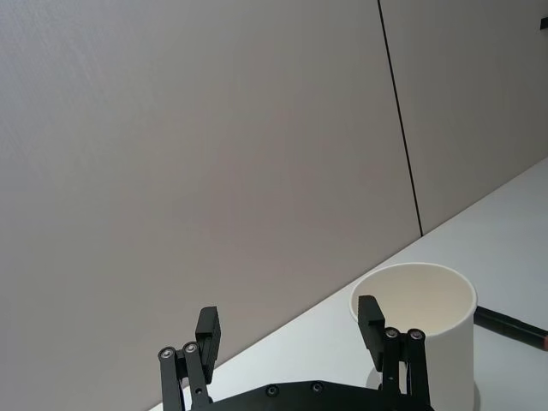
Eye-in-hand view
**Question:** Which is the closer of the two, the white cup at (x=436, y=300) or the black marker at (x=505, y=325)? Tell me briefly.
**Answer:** The white cup.

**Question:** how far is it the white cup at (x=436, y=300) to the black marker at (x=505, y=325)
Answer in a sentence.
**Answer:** I get 0.108 m.

